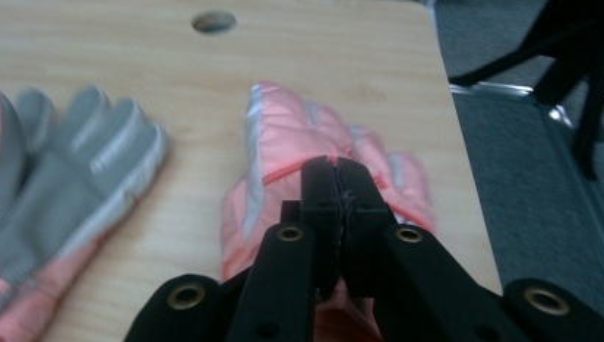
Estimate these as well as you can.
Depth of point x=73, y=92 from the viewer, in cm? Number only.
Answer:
28.3
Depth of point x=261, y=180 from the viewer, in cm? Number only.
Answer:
12.1
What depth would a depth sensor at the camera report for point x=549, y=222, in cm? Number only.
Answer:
92.1
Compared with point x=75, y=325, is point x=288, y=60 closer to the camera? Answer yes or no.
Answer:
no
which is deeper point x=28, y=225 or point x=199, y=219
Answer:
point x=199, y=219
